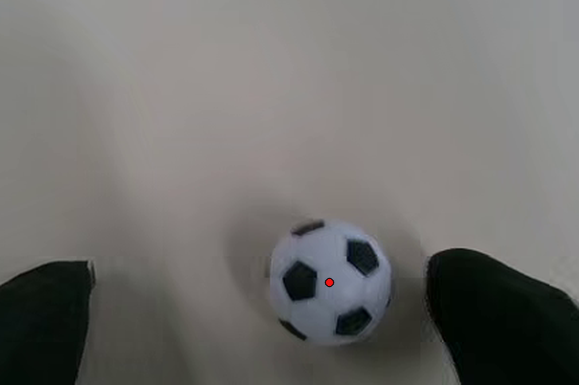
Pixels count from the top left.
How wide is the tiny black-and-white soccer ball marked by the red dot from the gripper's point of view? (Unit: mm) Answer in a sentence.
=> A grasp on the tiny black-and-white soccer ball marked by the red dot requires a jaw opening of about 21 mm.
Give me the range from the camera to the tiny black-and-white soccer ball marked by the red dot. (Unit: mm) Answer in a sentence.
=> The scene depth at the tiny black-and-white soccer ball marked by the red dot is 88 mm.
